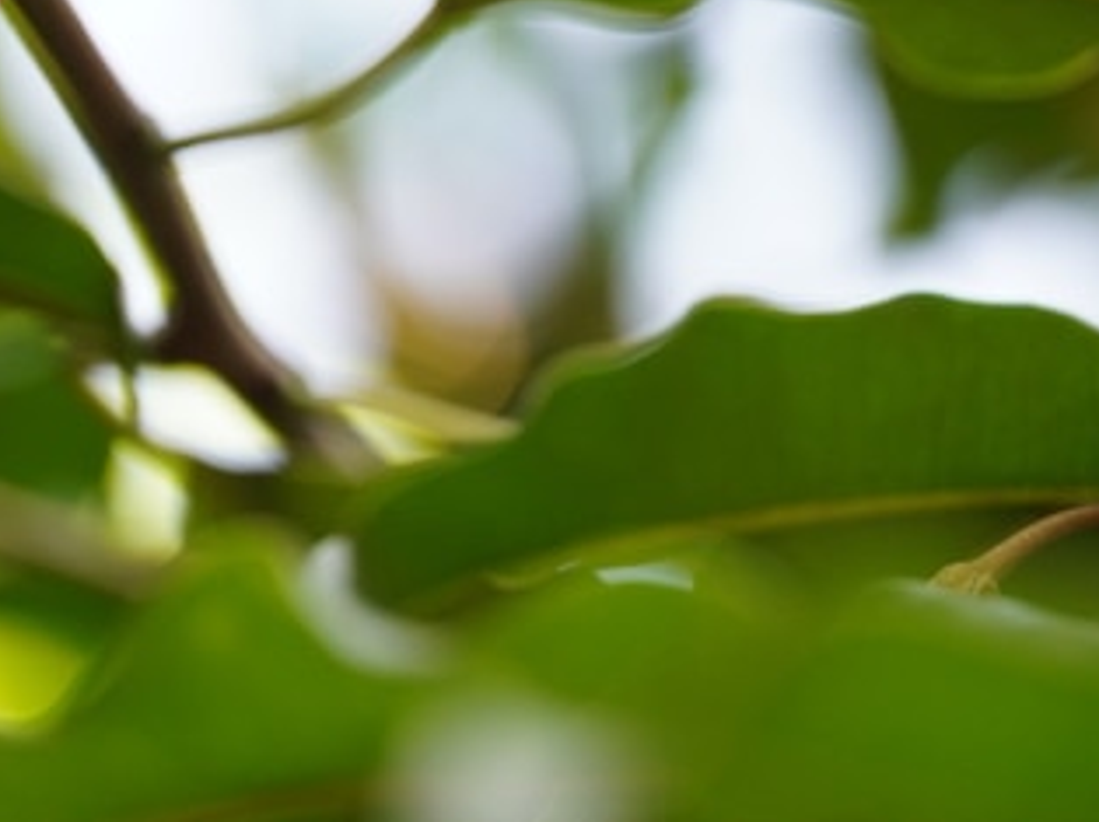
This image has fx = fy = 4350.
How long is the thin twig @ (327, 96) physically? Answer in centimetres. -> 2.1
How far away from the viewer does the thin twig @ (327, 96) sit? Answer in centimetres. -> 29.7
